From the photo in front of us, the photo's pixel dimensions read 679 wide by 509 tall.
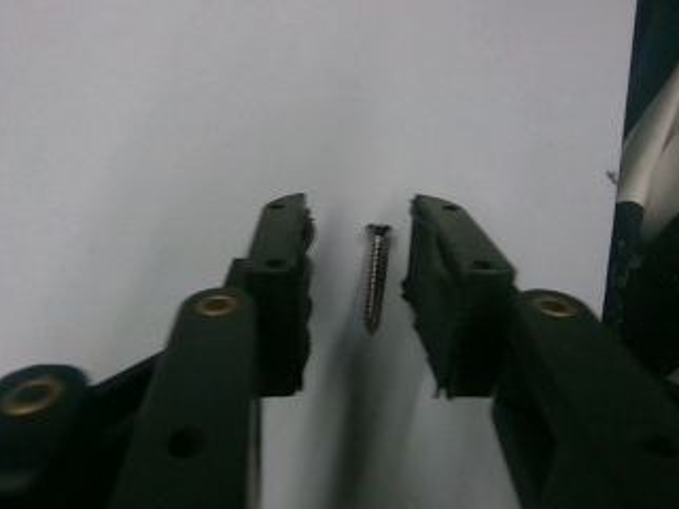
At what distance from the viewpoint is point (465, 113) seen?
12.6cm

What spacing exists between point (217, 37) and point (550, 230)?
0.348 ft

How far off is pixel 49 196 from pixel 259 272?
0.075 m

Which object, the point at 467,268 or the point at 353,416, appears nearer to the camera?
the point at 467,268

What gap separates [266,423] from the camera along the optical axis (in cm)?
9.9

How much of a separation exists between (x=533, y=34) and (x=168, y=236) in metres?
0.118

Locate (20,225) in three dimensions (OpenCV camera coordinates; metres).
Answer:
(-0.080, -0.007, 0.112)

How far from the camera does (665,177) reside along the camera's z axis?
0.464ft

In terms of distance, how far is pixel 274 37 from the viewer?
13.3 cm

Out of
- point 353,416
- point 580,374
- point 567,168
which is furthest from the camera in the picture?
point 567,168

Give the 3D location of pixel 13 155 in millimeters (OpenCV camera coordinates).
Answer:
(-86, -26, 118)

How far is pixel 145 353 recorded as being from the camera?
0.103 meters

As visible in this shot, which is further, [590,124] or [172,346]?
[590,124]

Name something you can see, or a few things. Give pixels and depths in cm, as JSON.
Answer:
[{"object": "small screw", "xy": [374, 276], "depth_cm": 10.9}]

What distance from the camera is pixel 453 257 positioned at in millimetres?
80

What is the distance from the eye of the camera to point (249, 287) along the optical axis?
0.247ft

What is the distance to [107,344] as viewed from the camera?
10.3 centimetres
